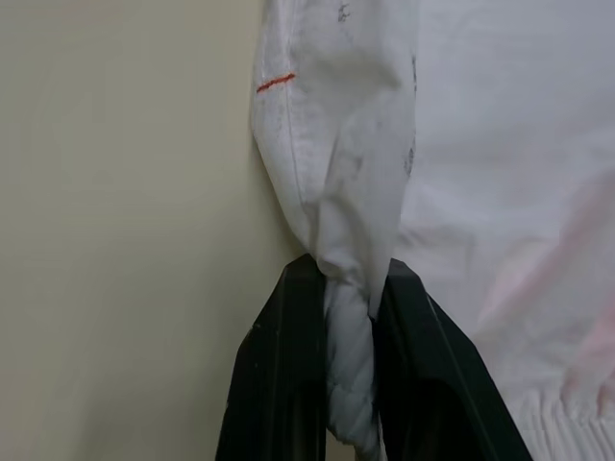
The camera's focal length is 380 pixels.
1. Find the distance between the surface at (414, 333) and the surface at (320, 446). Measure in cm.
approx 2.3cm
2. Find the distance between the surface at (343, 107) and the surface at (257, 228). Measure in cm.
approx 4.1cm
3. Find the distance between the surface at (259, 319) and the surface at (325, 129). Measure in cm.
approx 4.5cm
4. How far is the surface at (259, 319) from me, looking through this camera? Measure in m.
I'd estimate 0.065m.
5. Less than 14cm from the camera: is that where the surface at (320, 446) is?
yes
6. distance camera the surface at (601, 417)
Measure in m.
It's 0.101m away.
